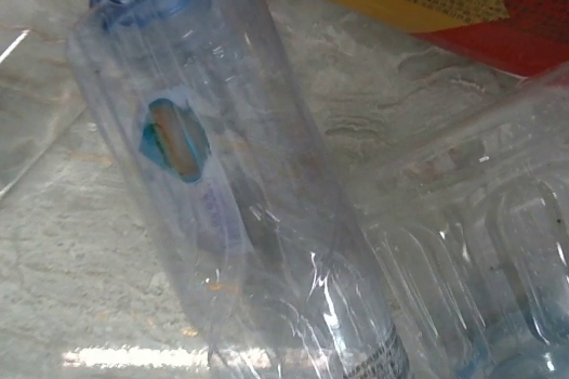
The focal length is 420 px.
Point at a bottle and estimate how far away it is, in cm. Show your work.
Pixel: (287, 232)
Edge pixels: (178, 291), (353, 216)
Span in pixels = sqrt((353 - 178)**2 + (291 - 216)**2) = 190 px
Physical span ~ 7.0 cm
Distance = focal length * physical span / span in pixels = 420 * 7.0 / 190 = 15.5 cm
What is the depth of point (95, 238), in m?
0.156
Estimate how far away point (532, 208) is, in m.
0.143
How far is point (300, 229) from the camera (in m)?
0.145
